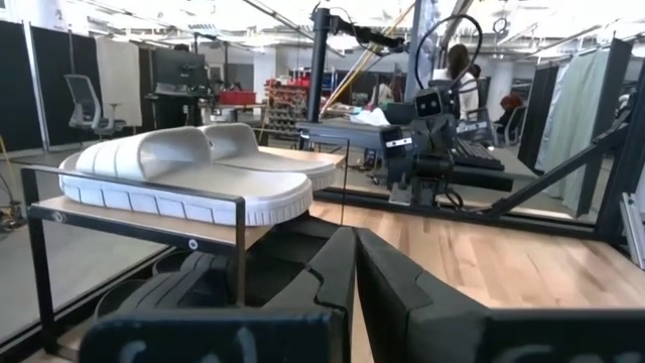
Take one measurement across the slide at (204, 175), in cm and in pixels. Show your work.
Actual span ≈ 22.7 cm
Edges: (71, 155), (311, 191)
Span in the image = sqrt((311 - 71)^2 + (191 - 155)^2) = 243 px
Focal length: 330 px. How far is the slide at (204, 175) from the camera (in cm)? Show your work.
Depth = focal length * actual span / span in the image = 330 * 22.7 / 243 = 30.8 cm
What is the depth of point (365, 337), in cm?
31.2
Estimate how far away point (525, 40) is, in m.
3.679
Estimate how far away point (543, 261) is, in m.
0.540
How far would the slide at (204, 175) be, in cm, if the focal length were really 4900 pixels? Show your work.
Depth = focal length * actual span / span in the image = 4900 * 22.7 / 243 = 457.7 cm
